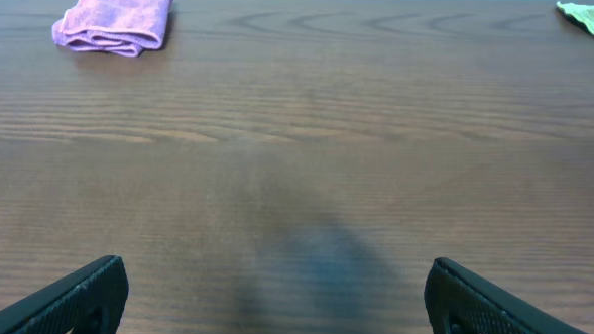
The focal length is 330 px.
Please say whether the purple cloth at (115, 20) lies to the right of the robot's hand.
No
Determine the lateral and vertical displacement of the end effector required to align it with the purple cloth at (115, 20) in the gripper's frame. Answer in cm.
Left 19.9 centimeters; up 4.9 centimeters
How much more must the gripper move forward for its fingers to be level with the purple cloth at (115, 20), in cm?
37.1 centimeters
